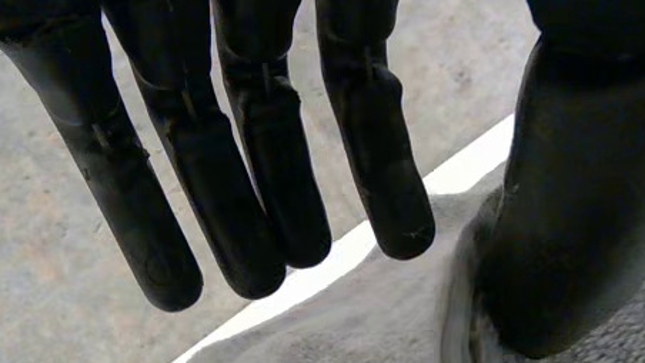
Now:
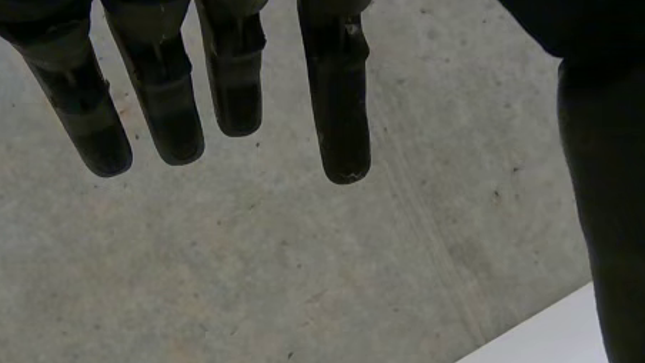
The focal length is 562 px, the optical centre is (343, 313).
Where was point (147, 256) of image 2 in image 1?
out of view
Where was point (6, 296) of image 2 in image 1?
out of view
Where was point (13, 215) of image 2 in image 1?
out of view
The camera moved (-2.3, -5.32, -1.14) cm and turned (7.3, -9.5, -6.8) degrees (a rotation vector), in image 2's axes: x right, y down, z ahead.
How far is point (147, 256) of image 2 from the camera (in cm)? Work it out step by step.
Same point in image 1: out of view, so can't triangulate
Depth ≈ 57.5 cm
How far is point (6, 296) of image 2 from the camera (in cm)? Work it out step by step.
Same point in image 1: out of view, so can't triangulate
Depth ≈ 54.3 cm
